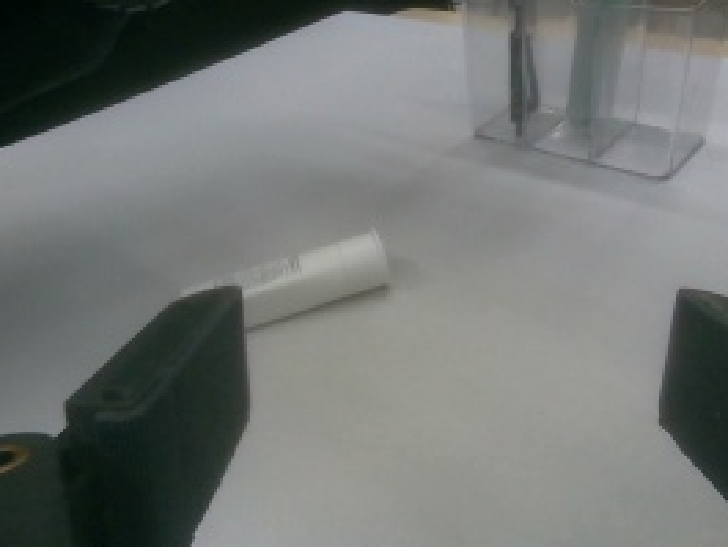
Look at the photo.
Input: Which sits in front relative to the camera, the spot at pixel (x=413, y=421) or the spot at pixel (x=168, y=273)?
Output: Should be the spot at pixel (x=413, y=421).
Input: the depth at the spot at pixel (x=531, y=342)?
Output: About 23.1 cm.
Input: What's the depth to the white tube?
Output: It's 25.6 cm away.
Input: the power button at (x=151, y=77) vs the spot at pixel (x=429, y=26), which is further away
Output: I can't see the power button here.
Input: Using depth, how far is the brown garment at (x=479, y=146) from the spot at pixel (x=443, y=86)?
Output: This image doesn't seem to have a brown garment in it.
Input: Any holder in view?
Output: Yes
